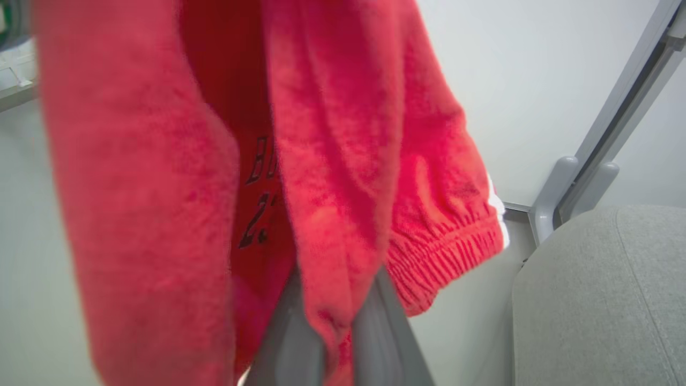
The spot at <597, 282> — depth? I need it in mm.

274 mm

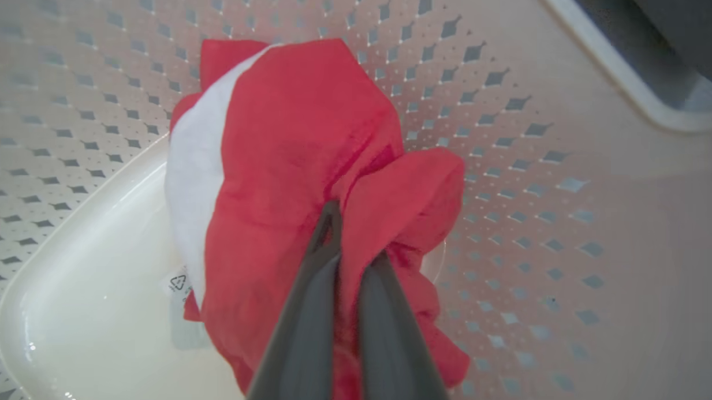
The spot at <540, 389> — depth? I need it in mm.

100 mm

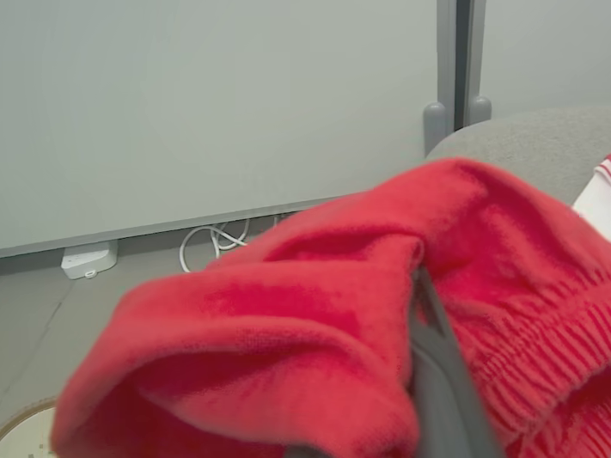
The spot at <70, 336> — depth? I need it in mm.

813 mm

